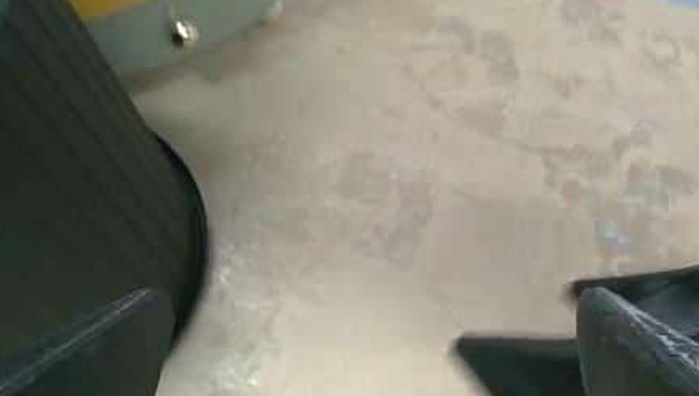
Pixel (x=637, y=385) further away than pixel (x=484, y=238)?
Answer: no
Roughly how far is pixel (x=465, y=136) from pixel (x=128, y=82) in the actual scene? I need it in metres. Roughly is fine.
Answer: ~0.26 m
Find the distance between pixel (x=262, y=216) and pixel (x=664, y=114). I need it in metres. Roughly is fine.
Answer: ~0.34 m
